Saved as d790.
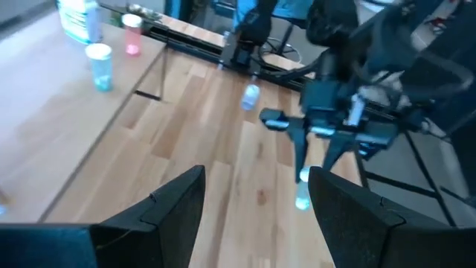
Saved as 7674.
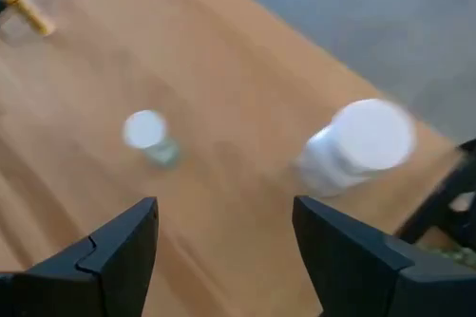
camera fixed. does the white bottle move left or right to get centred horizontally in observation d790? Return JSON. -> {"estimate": "right"}
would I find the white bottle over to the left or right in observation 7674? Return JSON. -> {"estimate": "right"}
